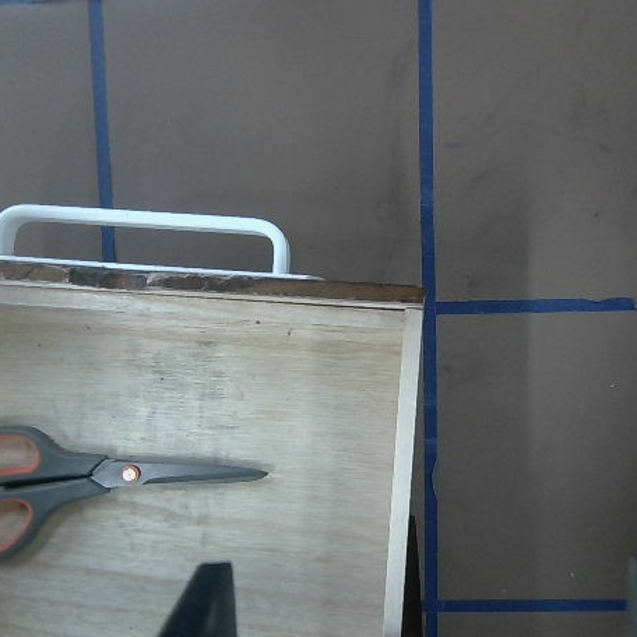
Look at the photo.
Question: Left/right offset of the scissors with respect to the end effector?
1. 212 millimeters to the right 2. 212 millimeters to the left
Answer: 2.

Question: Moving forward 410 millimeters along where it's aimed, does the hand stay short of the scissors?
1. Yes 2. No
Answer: 2.

